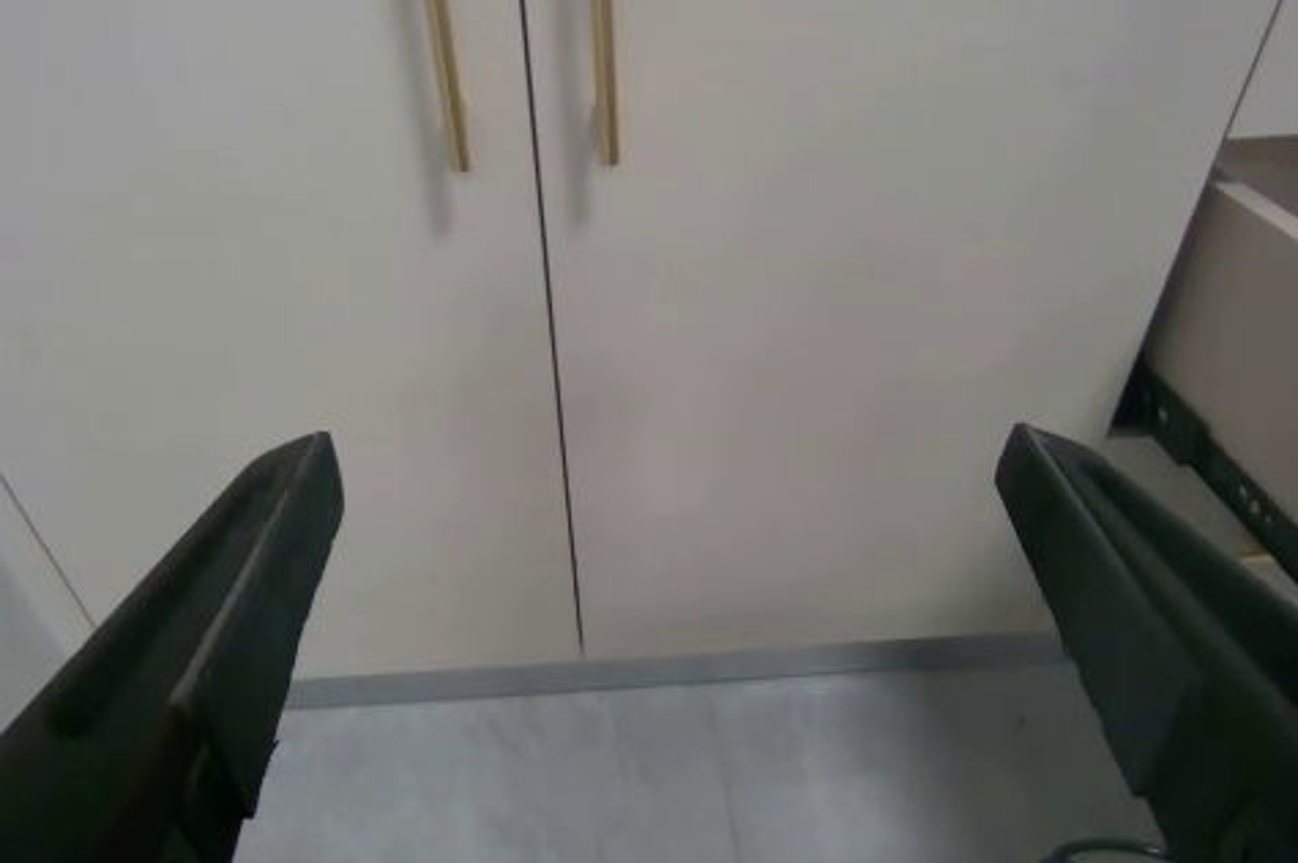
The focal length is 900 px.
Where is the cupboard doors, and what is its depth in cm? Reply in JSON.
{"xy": [834, 323], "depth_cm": 60.2}
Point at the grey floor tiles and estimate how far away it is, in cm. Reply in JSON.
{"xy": [640, 815], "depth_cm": 81.4}
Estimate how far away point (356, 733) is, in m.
0.893
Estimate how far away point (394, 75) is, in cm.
48.7
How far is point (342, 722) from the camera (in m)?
0.903
